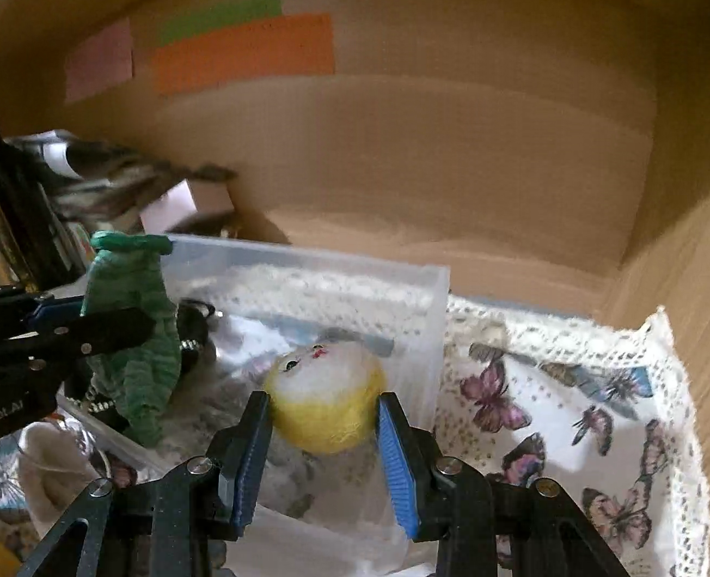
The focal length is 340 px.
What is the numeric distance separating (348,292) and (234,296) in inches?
4.05

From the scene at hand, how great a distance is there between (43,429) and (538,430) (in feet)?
1.006

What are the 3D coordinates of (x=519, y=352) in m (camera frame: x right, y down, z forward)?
(0.129, 0.047, 0.236)

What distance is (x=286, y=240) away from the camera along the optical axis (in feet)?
1.199

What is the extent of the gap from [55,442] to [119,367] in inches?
2.91

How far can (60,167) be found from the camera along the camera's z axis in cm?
21.9

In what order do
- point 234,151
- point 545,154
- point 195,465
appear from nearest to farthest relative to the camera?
point 195,465
point 545,154
point 234,151

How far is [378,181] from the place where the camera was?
312mm

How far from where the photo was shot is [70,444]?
0.128 m

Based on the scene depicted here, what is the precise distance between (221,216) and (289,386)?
0.270 metres

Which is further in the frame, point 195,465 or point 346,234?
point 346,234

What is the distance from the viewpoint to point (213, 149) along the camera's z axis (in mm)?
319

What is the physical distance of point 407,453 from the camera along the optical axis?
0.271ft

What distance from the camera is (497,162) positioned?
0.275m

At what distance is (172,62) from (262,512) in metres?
0.401

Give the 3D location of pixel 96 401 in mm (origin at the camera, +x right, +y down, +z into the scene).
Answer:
(-170, 72, 165)

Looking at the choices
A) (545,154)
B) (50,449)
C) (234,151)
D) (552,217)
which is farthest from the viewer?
(234,151)

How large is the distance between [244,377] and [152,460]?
0.396 ft

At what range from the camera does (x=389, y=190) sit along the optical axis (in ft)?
1.032

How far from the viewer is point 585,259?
0.297 meters

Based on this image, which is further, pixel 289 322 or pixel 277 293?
pixel 277 293

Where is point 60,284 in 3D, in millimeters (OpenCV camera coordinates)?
(-315, -14, 260)

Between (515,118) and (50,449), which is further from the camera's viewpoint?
(515,118)
